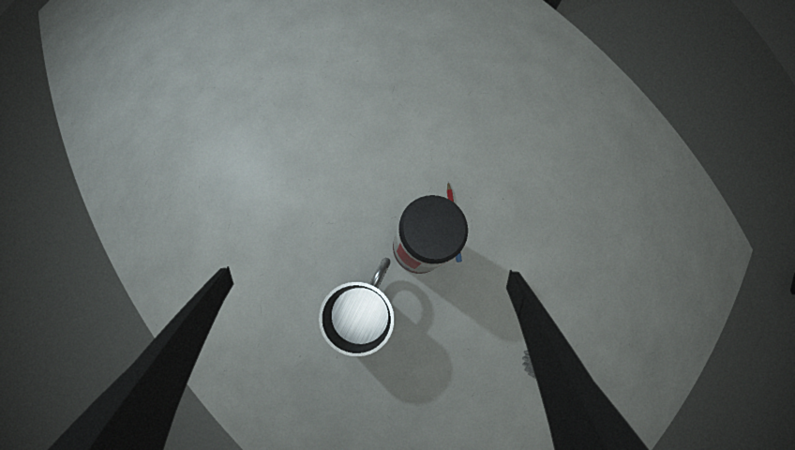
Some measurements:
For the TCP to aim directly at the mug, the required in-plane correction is 3.8 centimetres left and 22.5 centimetres down.
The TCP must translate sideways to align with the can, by 4.0 centimetres right.
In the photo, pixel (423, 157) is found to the right of the gripper.
